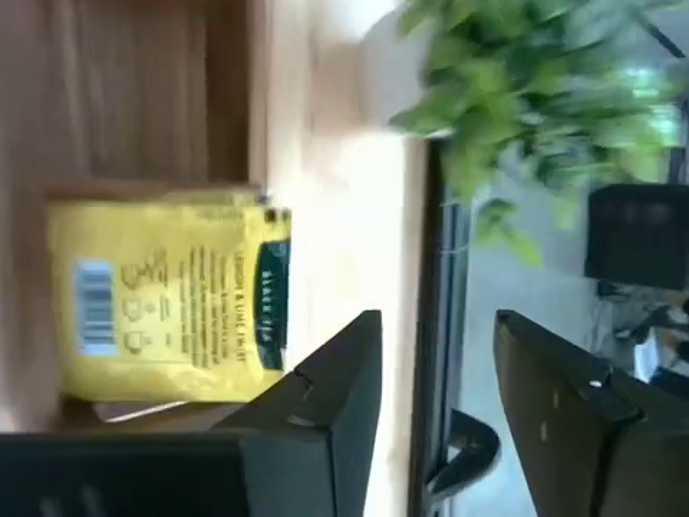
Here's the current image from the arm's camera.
Forward gap along the tool axis between gripper tips and the yellow packet located at x=171, y=266 (inches)? Answer: 1.8 inches
how much do we shift the wrist sideways to center the fingers on the yellow packet located at x=171, y=266
Answer in inches. Answer: left by 3.4 inches
